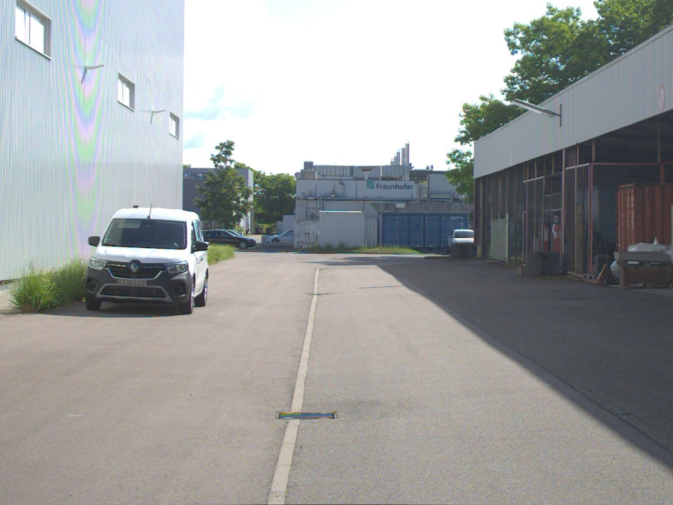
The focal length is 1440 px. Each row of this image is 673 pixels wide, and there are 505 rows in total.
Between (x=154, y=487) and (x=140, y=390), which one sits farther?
(x=140, y=390)

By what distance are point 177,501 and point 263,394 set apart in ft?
17.7

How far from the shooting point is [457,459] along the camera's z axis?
9.71 metres

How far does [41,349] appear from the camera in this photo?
17.2 m

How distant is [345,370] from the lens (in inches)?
632

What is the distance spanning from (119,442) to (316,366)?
6474 millimetres

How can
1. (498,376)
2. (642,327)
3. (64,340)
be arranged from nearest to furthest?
(498,376), (64,340), (642,327)

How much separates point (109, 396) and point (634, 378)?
5.12 metres

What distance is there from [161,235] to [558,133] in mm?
23948

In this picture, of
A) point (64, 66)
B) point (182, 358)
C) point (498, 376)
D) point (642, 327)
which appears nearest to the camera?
point (498, 376)

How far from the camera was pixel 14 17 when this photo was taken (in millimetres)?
31080

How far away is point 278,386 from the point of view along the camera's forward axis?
47.2 feet

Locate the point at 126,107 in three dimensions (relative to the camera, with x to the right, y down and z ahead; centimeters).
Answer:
(-695, -478, 4773)

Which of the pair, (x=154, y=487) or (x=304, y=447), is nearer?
(x=154, y=487)

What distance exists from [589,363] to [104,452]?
7.47 meters

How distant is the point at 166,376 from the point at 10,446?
4912 mm

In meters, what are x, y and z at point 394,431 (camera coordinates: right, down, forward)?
(0.45, 1.37, 11.16)

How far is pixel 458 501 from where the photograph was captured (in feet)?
27.0

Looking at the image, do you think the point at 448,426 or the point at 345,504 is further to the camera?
the point at 448,426

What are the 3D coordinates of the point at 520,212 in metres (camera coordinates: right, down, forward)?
(7.67, -1.65, 60.22)

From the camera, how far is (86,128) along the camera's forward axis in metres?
40.1

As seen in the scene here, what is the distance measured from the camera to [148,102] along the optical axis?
53019 mm

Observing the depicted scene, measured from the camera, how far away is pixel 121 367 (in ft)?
51.1
